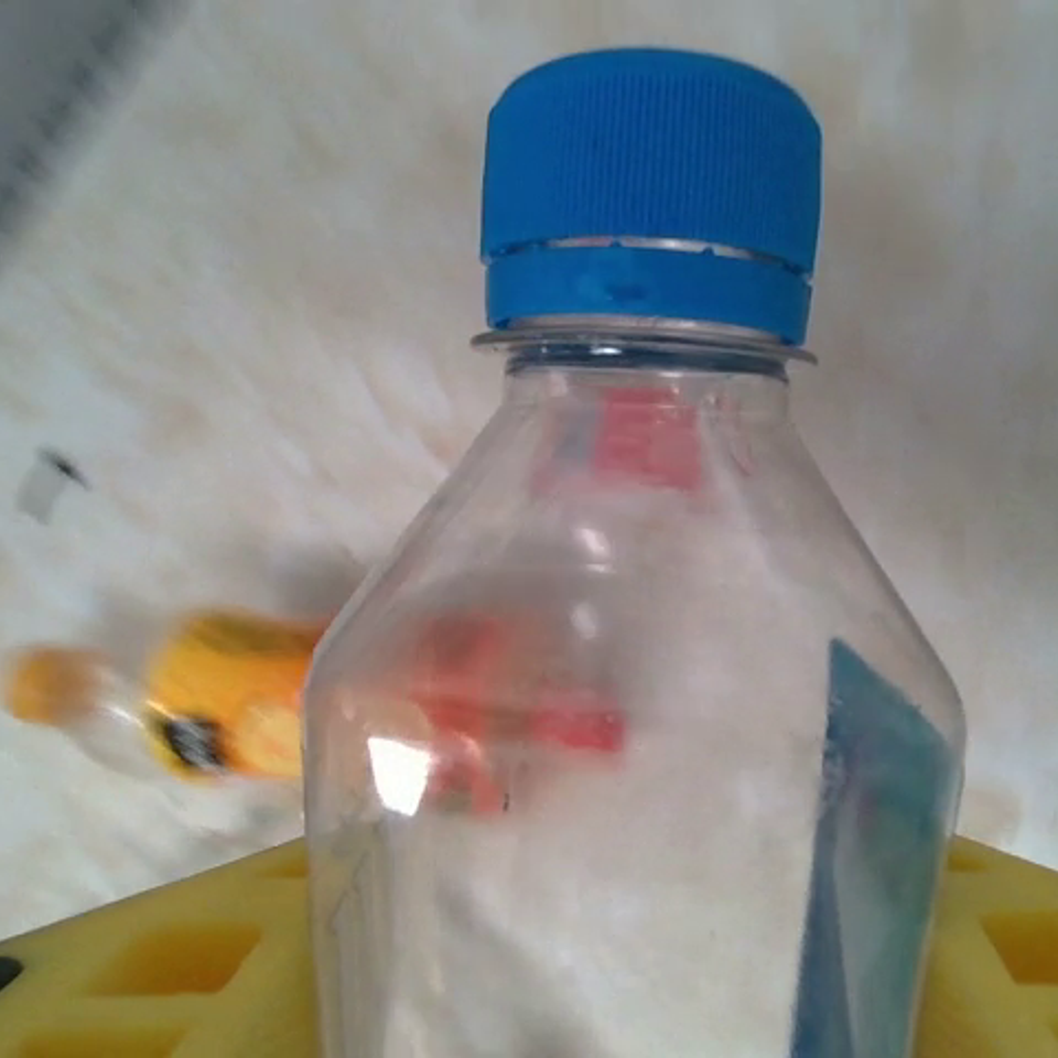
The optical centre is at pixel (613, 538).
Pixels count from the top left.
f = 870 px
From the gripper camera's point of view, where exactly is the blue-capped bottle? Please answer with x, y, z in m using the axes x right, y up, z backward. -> (0.002, -0.014, -0.061)
